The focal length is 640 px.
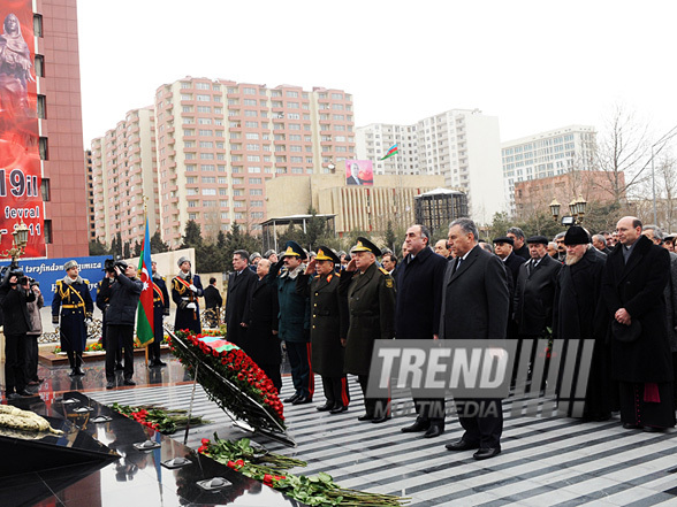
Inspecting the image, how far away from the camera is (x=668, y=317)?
6266mm

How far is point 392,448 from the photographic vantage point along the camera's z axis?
5.45m

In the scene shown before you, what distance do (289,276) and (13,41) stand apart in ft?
114

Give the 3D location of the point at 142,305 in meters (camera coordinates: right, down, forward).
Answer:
(-3.27, 0.86, 10.59)

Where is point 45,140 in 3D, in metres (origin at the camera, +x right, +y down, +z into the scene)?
(-17.31, -6.67, 37.38)

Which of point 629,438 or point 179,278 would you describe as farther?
point 179,278

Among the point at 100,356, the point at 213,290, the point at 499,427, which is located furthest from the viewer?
the point at 213,290

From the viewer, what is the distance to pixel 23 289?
9.18 metres

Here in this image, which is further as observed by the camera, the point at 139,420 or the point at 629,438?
the point at 139,420

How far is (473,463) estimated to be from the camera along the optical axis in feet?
16.0

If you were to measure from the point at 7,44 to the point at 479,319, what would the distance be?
38003 mm

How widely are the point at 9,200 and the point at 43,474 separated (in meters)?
34.9

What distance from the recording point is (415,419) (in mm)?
6687

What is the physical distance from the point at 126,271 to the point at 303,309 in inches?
164

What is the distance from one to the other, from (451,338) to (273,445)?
194 cm

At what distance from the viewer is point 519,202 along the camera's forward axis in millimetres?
56295

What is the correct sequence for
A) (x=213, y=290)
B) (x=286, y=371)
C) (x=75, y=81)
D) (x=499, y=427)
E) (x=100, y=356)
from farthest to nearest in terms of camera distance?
(x=75, y=81), (x=213, y=290), (x=100, y=356), (x=286, y=371), (x=499, y=427)

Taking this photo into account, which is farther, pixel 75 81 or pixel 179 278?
pixel 75 81

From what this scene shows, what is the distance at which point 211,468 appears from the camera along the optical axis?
15.0 ft

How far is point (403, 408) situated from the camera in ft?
23.9

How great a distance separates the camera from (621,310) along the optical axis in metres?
5.71

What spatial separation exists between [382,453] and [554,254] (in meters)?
5.24

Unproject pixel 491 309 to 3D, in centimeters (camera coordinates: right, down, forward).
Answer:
(119, 44, 500)
